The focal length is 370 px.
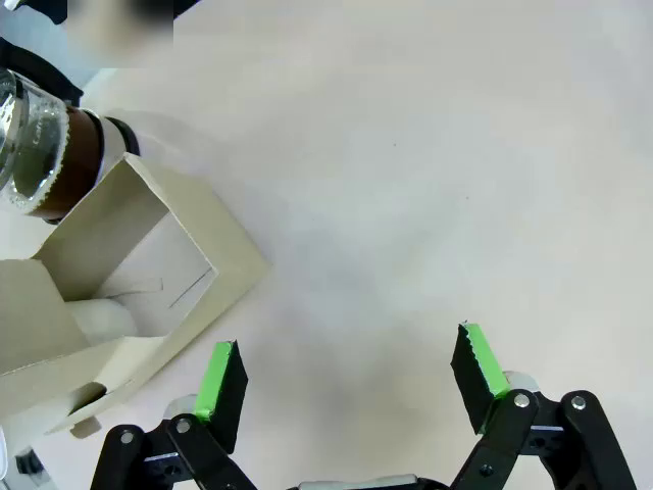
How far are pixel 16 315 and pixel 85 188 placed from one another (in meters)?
0.124

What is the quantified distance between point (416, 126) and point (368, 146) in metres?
0.036

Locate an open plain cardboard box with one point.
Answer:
[195, 240]

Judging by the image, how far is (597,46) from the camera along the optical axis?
0.216 m

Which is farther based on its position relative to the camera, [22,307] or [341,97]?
[341,97]

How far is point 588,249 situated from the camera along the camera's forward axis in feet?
0.706

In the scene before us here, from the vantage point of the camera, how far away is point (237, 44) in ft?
0.860

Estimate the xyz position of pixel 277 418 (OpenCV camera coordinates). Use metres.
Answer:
(-0.035, 0.119, 0.244)

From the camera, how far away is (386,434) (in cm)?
23.2

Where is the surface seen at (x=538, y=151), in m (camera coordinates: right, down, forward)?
(0.148, -0.069, 0.224)

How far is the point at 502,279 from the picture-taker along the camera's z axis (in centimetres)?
22.5

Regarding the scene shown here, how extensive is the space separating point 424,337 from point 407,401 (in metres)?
0.046

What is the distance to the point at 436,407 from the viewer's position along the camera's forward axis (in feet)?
0.748

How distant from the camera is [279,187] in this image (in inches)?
9.88

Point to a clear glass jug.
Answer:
(56, 162)

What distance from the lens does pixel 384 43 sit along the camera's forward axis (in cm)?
24.4

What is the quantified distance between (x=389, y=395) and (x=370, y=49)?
24.6 cm

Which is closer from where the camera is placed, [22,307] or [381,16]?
[22,307]

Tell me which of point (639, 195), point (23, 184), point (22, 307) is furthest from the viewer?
point (639, 195)
